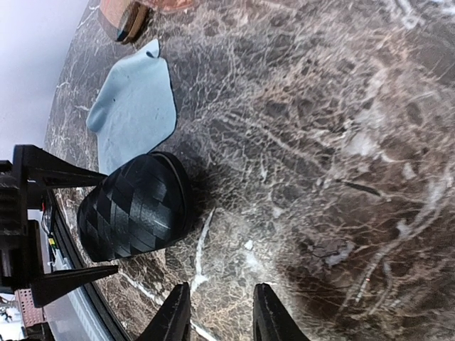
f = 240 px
(1) So if I just push forward from here, do I pass within 4.2 centimetres of the light blue cloth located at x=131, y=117? Yes or no?
Solution: no
(2) What is the projected distance from the fingertips to the light blue cloth along the approach direction?
Solution: about 15.2 centimetres
